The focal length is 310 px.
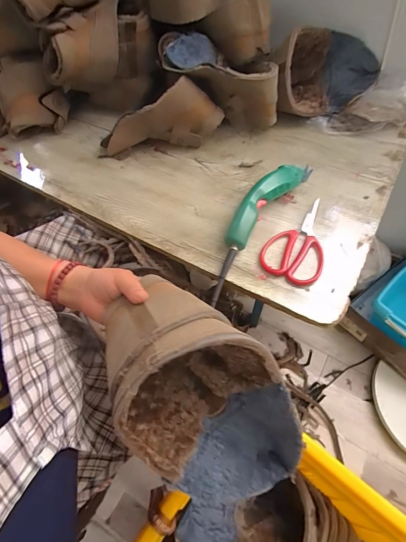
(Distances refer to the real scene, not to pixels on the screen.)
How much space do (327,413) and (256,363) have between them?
67.1cm

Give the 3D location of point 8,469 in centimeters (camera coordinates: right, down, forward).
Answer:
(-12.3, 12.5, 19.3)

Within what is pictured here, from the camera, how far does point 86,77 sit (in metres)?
0.634

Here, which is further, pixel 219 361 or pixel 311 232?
pixel 311 232

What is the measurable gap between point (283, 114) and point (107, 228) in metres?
0.464

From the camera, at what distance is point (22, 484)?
198 mm

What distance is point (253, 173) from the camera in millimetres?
621

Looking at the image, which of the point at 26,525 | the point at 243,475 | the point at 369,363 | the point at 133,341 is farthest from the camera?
the point at 369,363

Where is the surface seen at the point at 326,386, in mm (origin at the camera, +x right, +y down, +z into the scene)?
(365, 340, 908)

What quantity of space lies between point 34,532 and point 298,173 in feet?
1.946

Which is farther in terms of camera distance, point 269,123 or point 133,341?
point 269,123

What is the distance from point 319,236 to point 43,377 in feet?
1.475

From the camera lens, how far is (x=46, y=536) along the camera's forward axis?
0.695 feet

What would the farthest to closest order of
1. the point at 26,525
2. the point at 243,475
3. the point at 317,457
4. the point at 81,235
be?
the point at 81,235 → the point at 317,457 → the point at 243,475 → the point at 26,525

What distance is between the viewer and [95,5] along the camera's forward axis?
23.38 inches

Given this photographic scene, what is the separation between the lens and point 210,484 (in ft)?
1.090

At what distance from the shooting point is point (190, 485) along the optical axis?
327 millimetres

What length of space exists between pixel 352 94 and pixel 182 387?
70.0 cm

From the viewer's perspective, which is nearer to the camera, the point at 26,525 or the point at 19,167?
the point at 26,525

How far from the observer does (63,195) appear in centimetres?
60.3

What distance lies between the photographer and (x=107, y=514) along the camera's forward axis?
76.3 cm

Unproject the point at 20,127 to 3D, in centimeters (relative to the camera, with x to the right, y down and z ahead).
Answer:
(-38.7, -30.3, 65.0)

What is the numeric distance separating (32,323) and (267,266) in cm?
34.2
